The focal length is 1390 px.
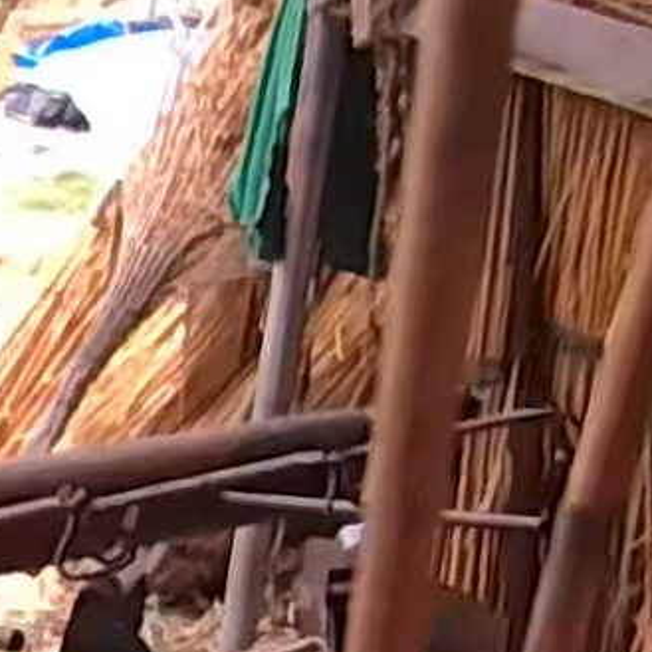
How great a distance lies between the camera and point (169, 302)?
2737 millimetres

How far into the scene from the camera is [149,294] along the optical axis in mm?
2651

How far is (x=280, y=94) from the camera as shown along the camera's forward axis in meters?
2.269

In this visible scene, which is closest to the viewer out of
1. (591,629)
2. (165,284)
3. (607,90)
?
(607,90)

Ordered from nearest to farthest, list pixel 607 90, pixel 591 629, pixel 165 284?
pixel 607 90 < pixel 591 629 < pixel 165 284

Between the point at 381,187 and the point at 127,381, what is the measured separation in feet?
3.117

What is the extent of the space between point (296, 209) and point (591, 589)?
0.743 m

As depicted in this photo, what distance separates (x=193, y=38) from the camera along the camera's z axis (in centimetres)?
257.3

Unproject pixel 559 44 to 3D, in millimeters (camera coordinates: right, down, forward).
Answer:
(312, -376, 1944)

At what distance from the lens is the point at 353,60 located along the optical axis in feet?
6.851

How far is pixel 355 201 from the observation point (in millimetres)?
2182

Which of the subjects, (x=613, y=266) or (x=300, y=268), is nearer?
(x=613, y=266)

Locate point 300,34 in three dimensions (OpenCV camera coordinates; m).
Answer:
(-0.041, -0.435, 2.142)

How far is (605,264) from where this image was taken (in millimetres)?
1946

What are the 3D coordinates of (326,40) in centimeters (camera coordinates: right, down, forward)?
(-0.2, -41.2, 207.3)

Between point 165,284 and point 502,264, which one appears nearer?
point 502,264

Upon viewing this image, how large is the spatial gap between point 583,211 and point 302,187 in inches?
19.15

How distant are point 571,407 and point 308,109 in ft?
1.983

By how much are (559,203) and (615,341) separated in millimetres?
207

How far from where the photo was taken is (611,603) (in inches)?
80.36

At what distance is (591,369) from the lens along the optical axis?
1.986 meters

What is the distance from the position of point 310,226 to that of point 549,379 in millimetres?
466

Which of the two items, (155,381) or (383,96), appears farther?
(155,381)
